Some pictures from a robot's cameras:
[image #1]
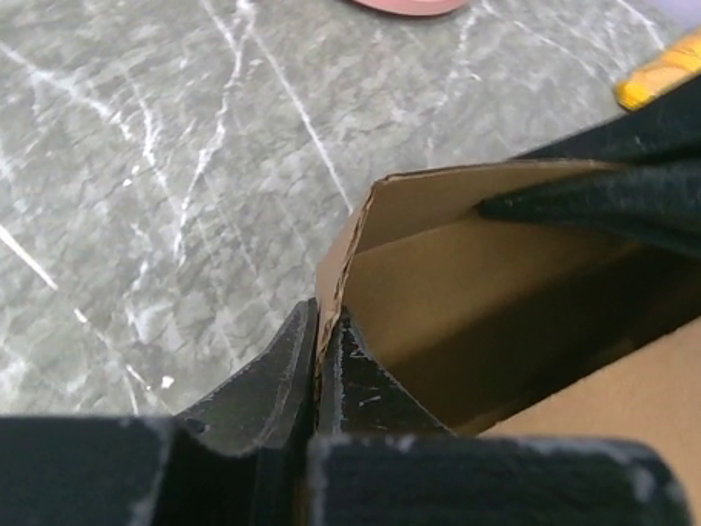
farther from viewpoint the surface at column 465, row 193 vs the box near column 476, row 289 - The box near column 476, row 289
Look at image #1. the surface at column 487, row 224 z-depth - 18.2 cm
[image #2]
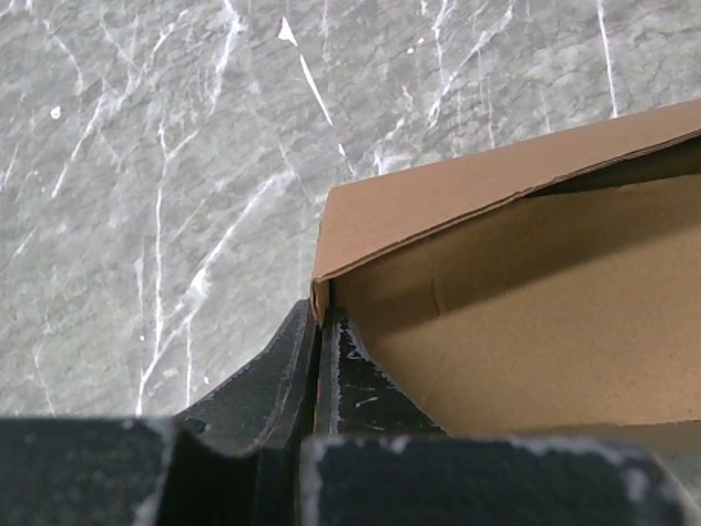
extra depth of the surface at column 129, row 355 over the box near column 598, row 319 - 21.6 cm
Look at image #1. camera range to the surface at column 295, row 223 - 36.9 cm
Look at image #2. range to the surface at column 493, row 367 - 14.6 cm
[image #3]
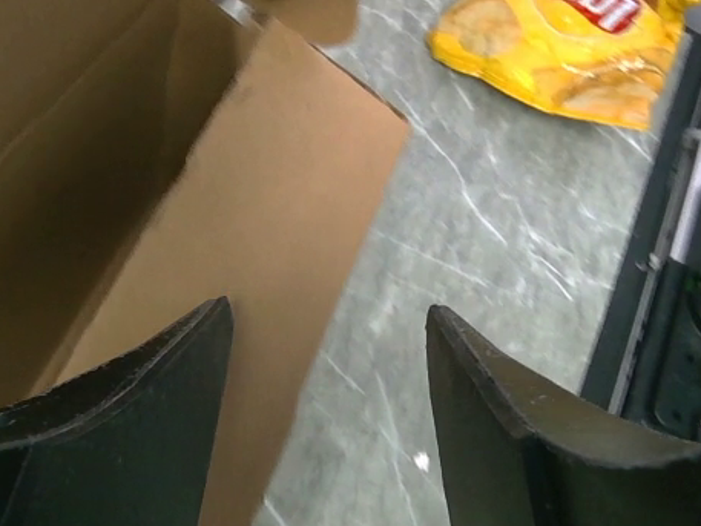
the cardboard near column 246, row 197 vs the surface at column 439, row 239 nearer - The cardboard near column 246, row 197
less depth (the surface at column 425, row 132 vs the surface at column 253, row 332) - The surface at column 253, row 332
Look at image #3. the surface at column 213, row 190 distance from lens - 15.4 cm
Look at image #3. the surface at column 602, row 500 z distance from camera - 4.9 cm
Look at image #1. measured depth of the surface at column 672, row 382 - 17.2 cm
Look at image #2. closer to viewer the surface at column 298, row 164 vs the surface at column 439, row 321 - The surface at column 439, row 321
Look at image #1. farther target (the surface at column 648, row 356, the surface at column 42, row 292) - The surface at column 42, row 292
